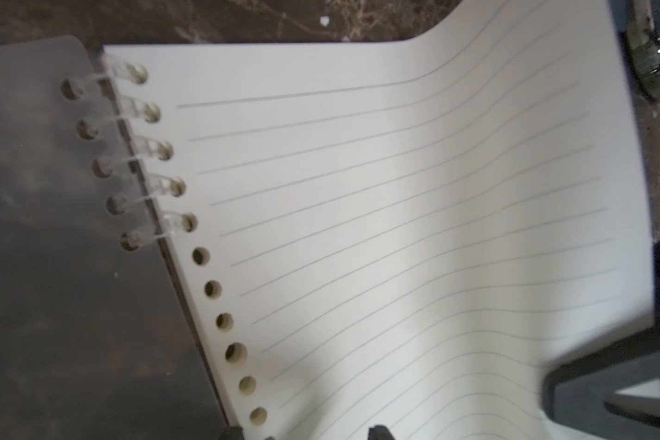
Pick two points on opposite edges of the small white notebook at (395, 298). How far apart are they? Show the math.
Real size: about 14.5 cm
Edge pixels: (201, 339), (650, 246)
Size in pixels = sqrt((650 - 201)^2 + (339 - 246)^2) = 459 px
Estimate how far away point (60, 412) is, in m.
0.08
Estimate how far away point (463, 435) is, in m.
0.14
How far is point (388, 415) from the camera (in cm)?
12.7
